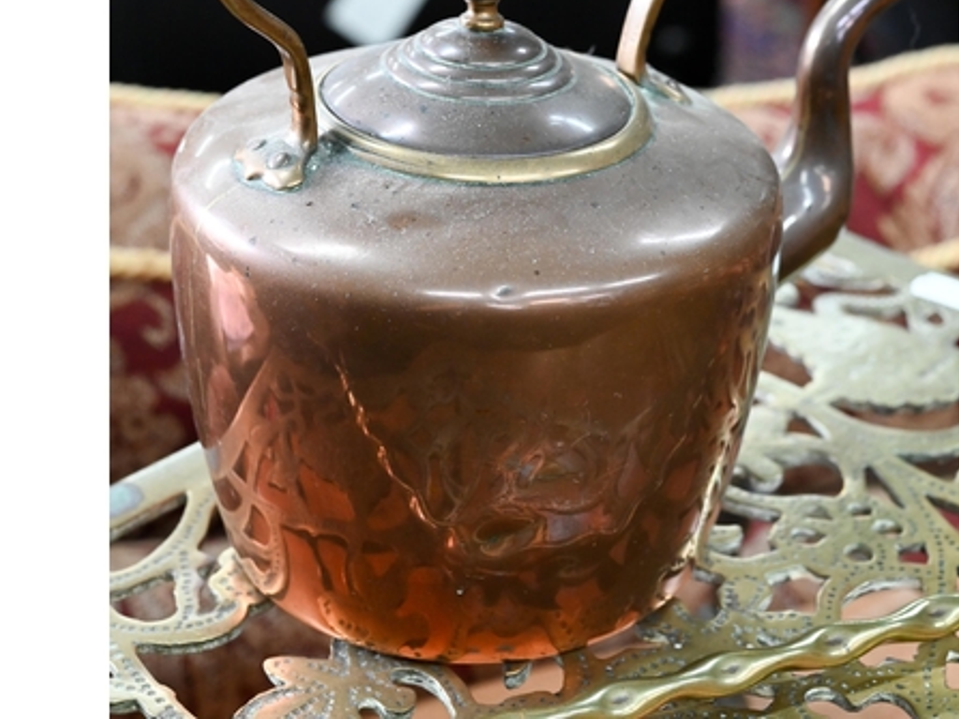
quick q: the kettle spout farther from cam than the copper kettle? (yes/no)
yes
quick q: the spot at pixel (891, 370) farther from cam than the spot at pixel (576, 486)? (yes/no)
yes
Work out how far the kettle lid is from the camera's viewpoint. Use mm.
718
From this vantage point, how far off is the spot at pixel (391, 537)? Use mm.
706
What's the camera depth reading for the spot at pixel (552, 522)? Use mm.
704
